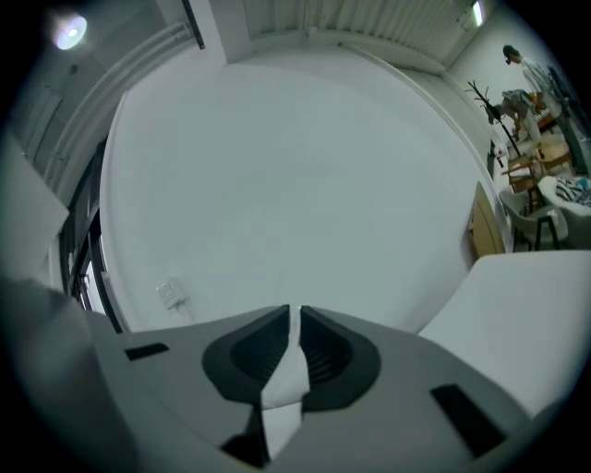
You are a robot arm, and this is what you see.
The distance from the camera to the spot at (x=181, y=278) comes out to 0.368 metres.
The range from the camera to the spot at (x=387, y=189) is 0.441 metres.
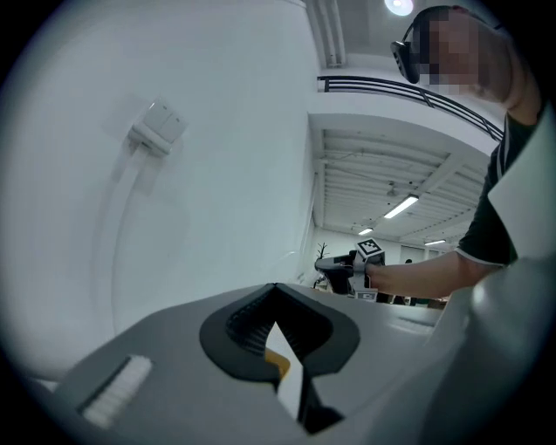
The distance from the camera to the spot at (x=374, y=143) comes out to 1.373 metres.
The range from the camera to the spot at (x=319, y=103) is 1.048 metres.
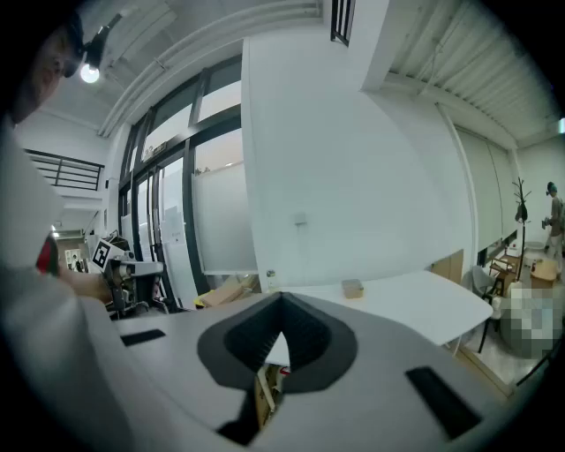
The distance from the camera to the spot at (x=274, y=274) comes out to 0.858 metres.
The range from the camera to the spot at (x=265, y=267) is 0.961 metres.
